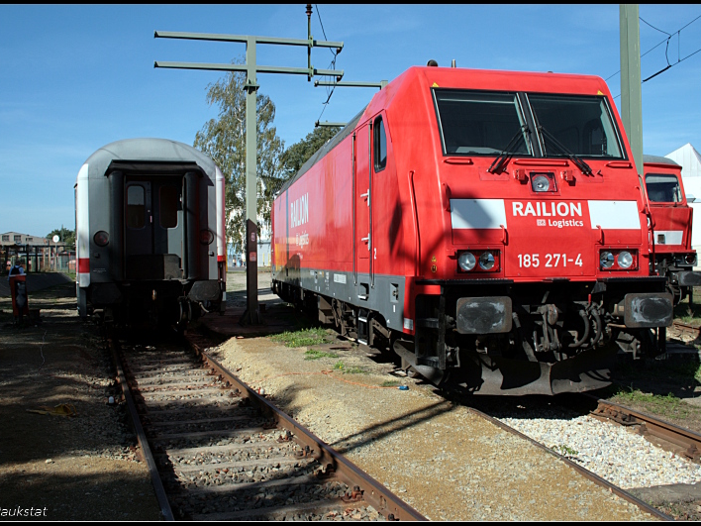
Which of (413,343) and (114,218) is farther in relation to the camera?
(114,218)

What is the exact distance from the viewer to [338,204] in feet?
32.9

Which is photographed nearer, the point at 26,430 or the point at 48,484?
the point at 48,484

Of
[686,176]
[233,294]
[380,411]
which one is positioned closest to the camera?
[380,411]

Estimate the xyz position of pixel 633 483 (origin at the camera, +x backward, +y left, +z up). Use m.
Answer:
(-5.09, -2.26, -1.77)

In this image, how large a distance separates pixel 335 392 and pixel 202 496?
10.8 ft

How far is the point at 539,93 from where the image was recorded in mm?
7187

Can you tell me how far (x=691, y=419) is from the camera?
6.80m

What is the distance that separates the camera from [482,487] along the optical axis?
4910 mm

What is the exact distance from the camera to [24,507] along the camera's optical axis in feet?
14.6

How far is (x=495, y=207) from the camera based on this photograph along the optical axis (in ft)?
21.0

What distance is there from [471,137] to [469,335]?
6.95ft

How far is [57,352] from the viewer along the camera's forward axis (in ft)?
36.7

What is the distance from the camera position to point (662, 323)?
6.43 metres

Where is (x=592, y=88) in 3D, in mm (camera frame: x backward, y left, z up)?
(-7447, -2833, 2040)

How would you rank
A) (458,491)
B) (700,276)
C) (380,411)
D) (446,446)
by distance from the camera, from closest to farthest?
(458,491) → (446,446) → (380,411) → (700,276)

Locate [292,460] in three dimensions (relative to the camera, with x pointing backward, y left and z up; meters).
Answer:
(-5.52, 0.51, -1.72)

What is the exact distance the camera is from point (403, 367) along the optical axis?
764cm

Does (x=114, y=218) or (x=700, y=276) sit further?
(x=700, y=276)

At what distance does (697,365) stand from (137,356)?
363 inches

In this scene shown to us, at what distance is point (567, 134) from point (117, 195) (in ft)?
24.4

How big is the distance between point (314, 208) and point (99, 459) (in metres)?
7.36

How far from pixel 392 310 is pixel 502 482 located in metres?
2.56
